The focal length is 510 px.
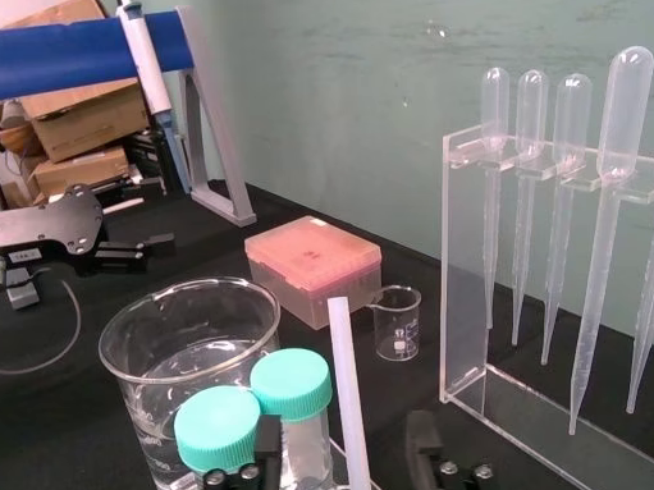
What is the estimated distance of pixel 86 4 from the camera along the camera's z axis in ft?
5.253

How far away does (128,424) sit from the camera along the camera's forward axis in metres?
0.362

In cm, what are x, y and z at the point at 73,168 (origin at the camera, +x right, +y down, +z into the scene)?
(-85.6, -26.0, 168.1)

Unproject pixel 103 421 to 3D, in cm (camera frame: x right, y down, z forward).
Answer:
(-16.7, 13.2, 36.7)

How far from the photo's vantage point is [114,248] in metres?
0.382

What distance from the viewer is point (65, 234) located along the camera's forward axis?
15.04 inches

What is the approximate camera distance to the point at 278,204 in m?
0.741

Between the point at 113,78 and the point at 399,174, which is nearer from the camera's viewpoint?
the point at 113,78

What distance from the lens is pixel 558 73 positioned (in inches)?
25.26

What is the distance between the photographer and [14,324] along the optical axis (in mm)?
507

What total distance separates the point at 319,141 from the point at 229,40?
1.322 ft

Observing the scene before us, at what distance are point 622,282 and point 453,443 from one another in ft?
1.451

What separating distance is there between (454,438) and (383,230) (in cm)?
73.0

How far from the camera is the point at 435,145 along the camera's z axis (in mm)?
844

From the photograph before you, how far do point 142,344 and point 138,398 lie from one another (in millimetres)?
54

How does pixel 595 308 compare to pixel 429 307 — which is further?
pixel 429 307

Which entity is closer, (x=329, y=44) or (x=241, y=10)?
(x=329, y=44)

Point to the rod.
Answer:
(344,393)
